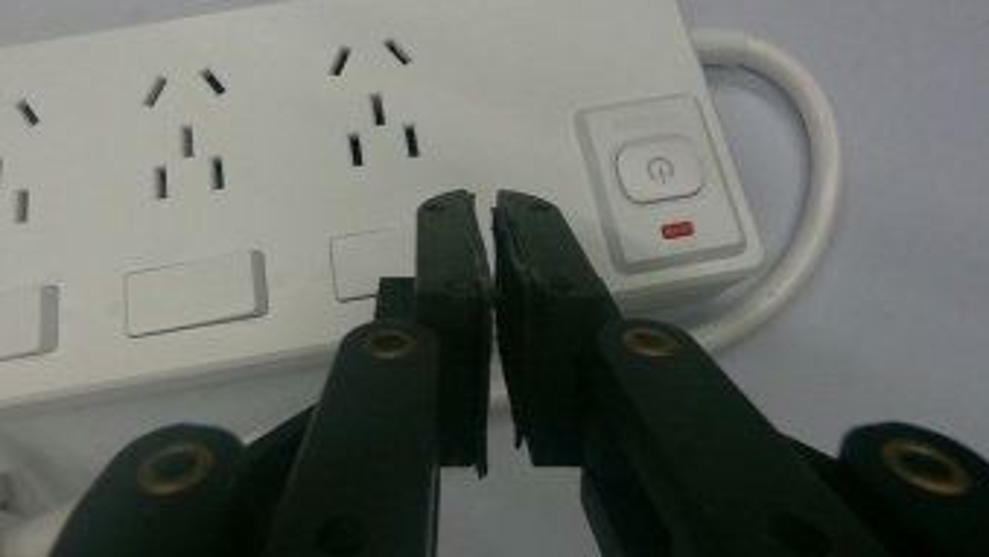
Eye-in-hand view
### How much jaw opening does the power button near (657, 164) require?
~17 mm

